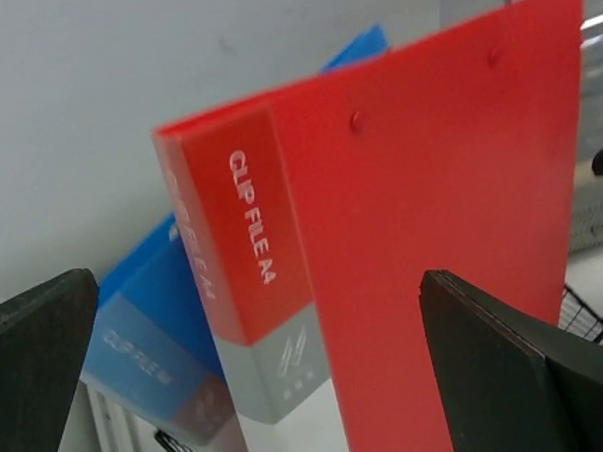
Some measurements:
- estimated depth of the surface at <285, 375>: 23.3 centimeters
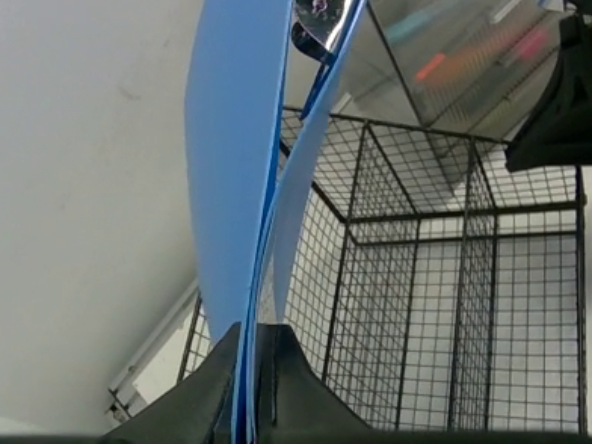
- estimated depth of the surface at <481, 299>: 54.9 centimeters
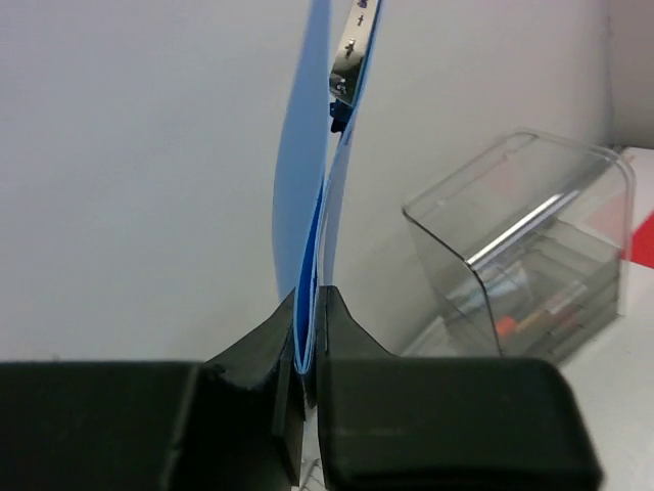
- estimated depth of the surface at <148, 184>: 46.5 centimeters
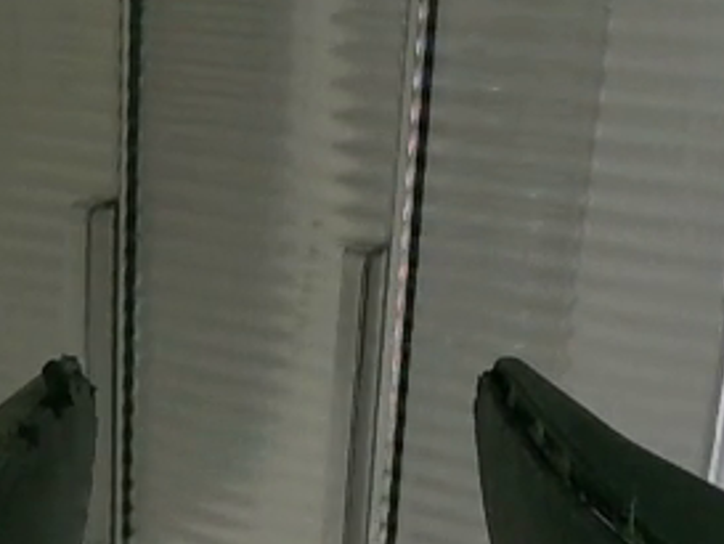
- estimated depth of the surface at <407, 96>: 16.2 centimeters
